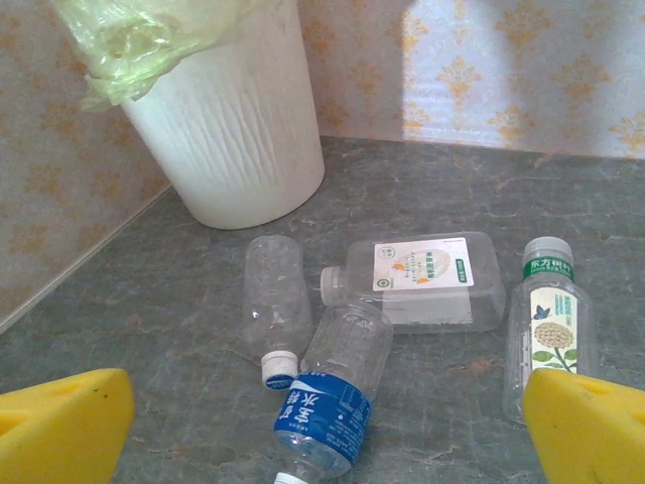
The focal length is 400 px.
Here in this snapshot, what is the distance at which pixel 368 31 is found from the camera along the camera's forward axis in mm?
553

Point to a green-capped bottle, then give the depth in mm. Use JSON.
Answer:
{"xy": [547, 323], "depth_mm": 285}

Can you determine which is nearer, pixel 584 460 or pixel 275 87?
pixel 584 460

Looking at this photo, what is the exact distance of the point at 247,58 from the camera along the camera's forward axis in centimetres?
40.3

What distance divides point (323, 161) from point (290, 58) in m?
0.17

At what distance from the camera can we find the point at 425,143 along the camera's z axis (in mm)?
608

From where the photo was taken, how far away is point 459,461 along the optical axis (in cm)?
28.4

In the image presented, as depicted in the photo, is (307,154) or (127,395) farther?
(307,154)

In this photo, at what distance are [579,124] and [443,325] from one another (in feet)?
1.11

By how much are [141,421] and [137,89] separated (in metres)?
0.32

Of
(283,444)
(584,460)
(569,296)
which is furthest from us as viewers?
(569,296)

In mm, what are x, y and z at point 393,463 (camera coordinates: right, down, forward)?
(50, 168, 292)

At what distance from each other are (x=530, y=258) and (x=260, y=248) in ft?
0.86

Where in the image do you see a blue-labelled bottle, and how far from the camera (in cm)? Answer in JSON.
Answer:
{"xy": [338, 398], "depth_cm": 27.7}

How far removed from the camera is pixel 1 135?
0.54m

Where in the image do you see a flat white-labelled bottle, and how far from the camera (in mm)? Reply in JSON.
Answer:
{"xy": [418, 282], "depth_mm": 348}

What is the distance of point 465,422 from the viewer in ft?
0.99

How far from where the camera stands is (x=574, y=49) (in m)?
0.45

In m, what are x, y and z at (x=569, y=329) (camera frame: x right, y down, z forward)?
(0.174, 0.065, 0.279)

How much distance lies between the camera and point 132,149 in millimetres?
700

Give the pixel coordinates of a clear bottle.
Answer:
(275, 297)
